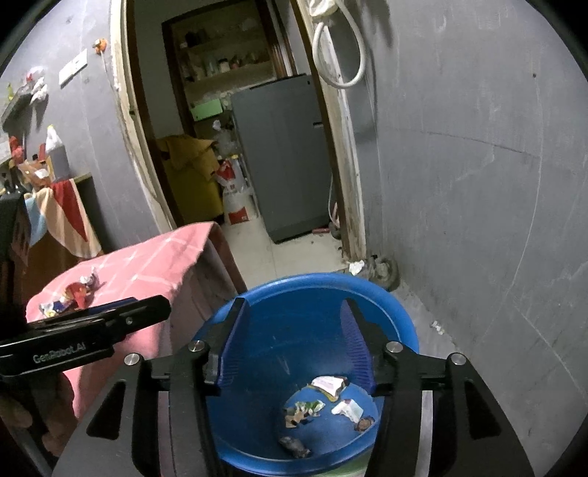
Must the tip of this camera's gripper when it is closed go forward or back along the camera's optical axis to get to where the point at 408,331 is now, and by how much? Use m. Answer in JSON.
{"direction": "forward", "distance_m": 0.063}

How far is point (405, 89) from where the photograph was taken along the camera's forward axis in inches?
17.53

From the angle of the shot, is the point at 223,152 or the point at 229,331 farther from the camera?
the point at 223,152

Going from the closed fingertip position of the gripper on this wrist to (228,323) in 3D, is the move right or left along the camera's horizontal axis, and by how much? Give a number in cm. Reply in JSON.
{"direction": "left", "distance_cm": 3.0}

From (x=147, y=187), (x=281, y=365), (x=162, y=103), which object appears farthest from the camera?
(x=162, y=103)

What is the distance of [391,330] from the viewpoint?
220mm

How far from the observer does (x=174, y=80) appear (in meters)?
1.349

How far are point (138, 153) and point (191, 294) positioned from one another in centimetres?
65.2

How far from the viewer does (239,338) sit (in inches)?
3.70

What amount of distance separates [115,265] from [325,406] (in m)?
0.494

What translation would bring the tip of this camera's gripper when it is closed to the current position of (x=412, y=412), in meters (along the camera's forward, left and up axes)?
(-0.085, -0.034, -0.012)

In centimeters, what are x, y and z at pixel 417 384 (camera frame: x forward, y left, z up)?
(5.4, -4.1, -4.5)

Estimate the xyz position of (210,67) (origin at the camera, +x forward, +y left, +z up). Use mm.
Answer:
(1411, 704, 1535)

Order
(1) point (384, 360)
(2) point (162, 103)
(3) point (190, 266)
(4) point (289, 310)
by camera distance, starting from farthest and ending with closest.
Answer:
(2) point (162, 103)
(4) point (289, 310)
(3) point (190, 266)
(1) point (384, 360)

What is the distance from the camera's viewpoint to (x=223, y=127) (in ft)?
4.754

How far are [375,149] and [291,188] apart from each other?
511 millimetres

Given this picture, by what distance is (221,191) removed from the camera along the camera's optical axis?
165.9 centimetres

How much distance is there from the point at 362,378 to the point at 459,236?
546 millimetres

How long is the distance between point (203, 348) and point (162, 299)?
0.283ft

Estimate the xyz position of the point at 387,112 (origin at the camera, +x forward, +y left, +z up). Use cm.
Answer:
(58.0, -30.2, 41.7)

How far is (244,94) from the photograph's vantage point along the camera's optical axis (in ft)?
2.859

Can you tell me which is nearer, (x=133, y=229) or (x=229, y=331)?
(x=229, y=331)

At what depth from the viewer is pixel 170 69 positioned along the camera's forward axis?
1.284 m

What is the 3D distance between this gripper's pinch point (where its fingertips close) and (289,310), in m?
0.223

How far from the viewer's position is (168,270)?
0.253m

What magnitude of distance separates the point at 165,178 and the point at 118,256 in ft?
1.700

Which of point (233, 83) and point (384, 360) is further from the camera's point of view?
point (233, 83)
